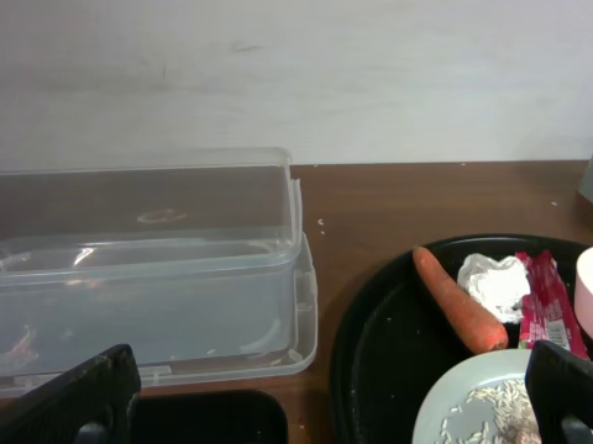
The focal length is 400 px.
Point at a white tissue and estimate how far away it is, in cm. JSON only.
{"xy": [492, 279], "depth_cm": 34.2}
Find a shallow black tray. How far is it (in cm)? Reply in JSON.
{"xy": [399, 347], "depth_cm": 31.6}
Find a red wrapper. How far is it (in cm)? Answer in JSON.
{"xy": [547, 312], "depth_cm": 33.6}
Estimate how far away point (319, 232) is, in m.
0.46
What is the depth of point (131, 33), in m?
0.51
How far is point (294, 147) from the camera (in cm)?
61.5
